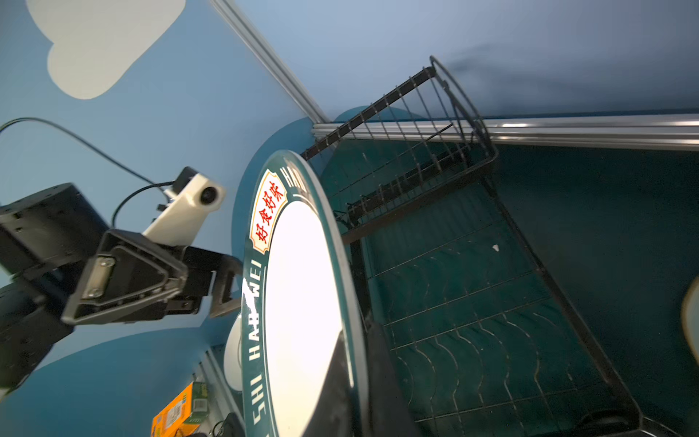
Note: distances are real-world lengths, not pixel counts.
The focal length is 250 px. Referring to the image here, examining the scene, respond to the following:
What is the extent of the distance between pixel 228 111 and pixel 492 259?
686 mm

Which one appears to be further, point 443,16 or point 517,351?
point 443,16

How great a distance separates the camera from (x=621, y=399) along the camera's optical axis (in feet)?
0.869

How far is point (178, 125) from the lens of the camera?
1.911 feet

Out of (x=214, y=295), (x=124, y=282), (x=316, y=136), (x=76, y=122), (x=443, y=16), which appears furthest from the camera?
(x=316, y=136)

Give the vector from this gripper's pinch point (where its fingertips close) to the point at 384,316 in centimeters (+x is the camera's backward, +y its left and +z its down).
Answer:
(-37.3, -6.4, 15.7)

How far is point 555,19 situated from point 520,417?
18.50 inches

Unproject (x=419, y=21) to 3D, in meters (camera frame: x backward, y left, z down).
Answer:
(-0.400, -0.110, -0.273)

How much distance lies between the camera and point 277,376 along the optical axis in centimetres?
17.9

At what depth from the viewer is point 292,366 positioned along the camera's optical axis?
0.567 ft

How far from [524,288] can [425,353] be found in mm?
180

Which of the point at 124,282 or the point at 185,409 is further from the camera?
the point at 185,409

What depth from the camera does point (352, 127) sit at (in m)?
0.422

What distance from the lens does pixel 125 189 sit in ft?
1.766

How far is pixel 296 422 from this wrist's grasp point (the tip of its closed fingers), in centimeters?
10.7

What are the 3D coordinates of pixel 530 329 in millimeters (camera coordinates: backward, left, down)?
(-341, -249, 168)

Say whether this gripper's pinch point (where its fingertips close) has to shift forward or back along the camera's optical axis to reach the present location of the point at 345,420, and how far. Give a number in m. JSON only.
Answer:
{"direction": "back", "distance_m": 0.038}

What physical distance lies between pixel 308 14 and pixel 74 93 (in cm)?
47.3

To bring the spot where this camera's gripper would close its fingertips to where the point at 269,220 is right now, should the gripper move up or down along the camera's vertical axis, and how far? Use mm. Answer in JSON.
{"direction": "up", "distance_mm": 35}

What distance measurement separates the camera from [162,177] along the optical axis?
22.78 inches

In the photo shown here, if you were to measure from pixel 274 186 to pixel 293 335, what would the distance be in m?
0.104

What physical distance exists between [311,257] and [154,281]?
0.448ft

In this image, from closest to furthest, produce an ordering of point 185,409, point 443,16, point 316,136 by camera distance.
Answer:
point 443,16
point 185,409
point 316,136

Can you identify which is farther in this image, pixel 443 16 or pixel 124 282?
pixel 443 16

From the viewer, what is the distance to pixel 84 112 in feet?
1.567

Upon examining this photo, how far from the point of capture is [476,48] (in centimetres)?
38.8

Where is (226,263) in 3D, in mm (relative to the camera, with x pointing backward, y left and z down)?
(-287, 146, 69)
